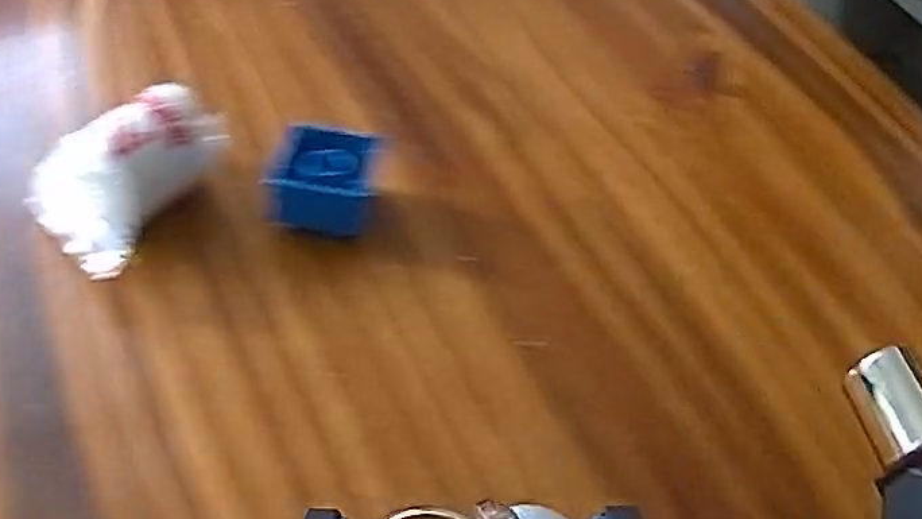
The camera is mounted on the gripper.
how wide would u say the blue plastic block at (322, 165) is
I need it in centimetres. A rough figure will do. Answer: 4 cm
Tell me the distance between the camera and the blue plastic block at (322, 165). I need it in centimetres. A rough figure will do. Answer: 28 cm
